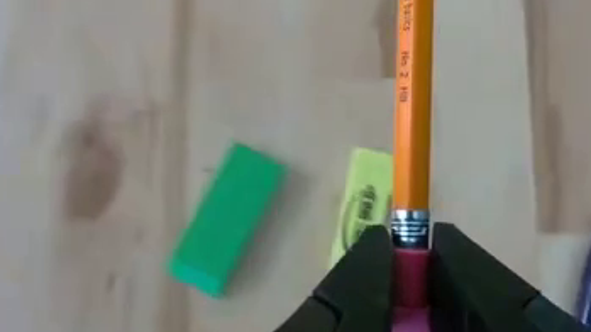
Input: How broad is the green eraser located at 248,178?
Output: 0.8 in
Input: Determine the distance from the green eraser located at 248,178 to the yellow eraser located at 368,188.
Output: 1.6 in
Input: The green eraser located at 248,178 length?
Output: 1.9 in
